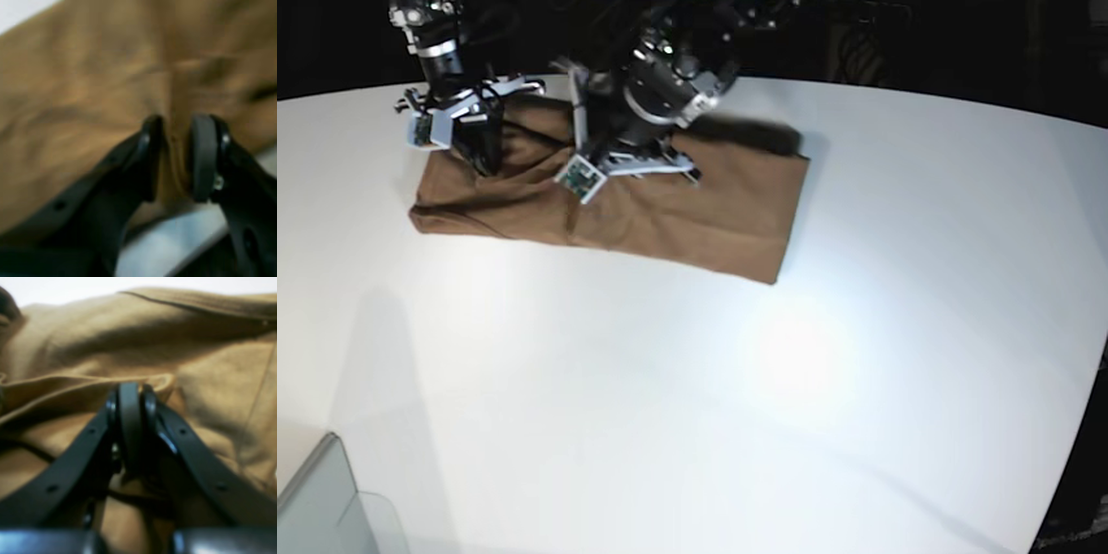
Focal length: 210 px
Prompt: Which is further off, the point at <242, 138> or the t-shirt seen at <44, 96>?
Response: the t-shirt seen at <44, 96>

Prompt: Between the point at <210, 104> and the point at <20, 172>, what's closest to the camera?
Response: the point at <210, 104>

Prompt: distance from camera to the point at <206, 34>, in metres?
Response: 0.112m

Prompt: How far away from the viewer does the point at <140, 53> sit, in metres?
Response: 0.119m

